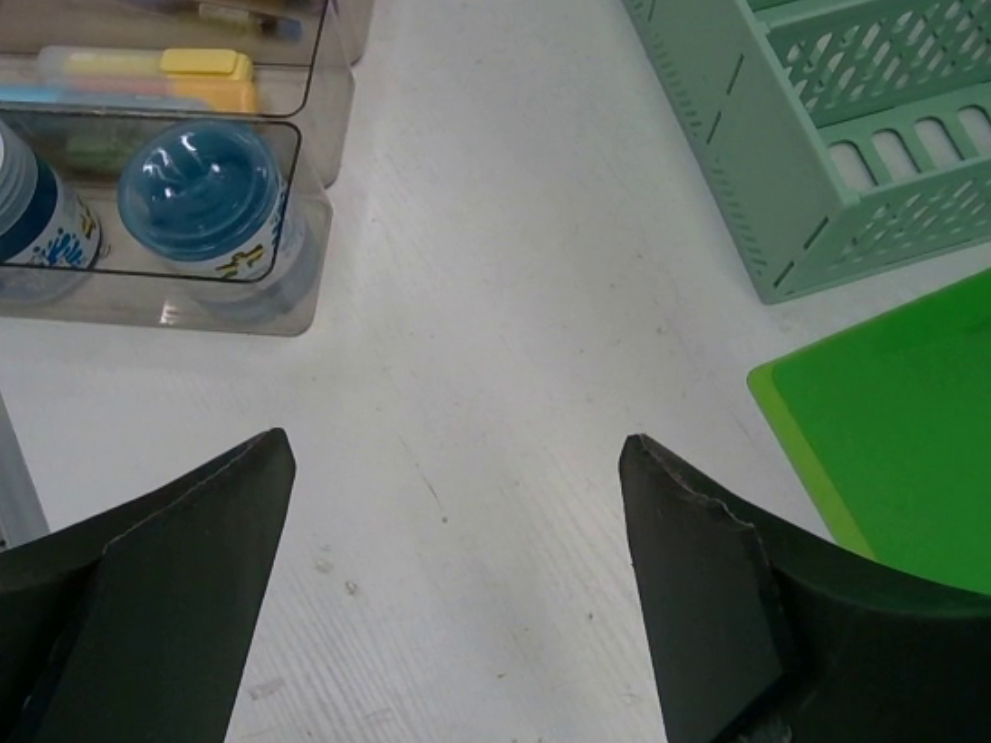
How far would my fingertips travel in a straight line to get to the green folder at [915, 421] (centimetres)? Around 25.6 cm to the green folder at [915, 421].
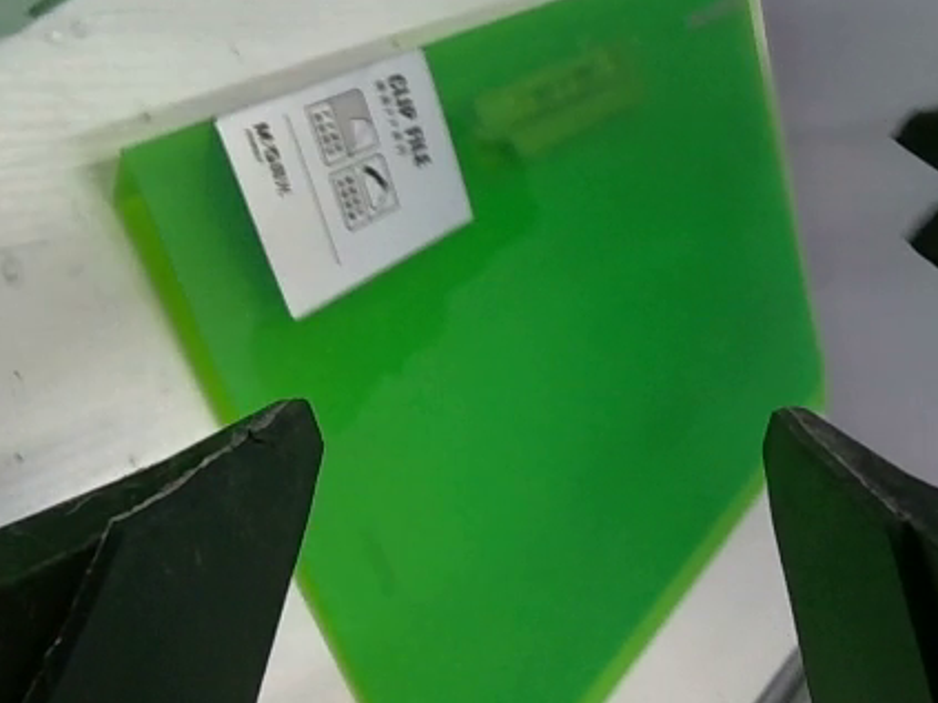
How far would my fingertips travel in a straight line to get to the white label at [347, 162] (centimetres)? Around 11.5 cm to the white label at [347, 162].
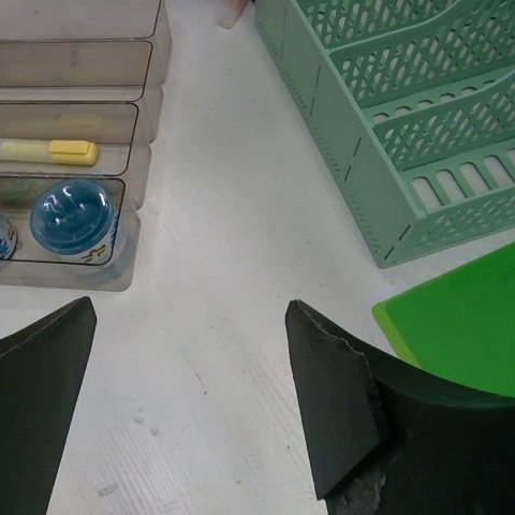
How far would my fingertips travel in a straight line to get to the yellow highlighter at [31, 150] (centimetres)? Around 34.4 cm to the yellow highlighter at [31, 150].
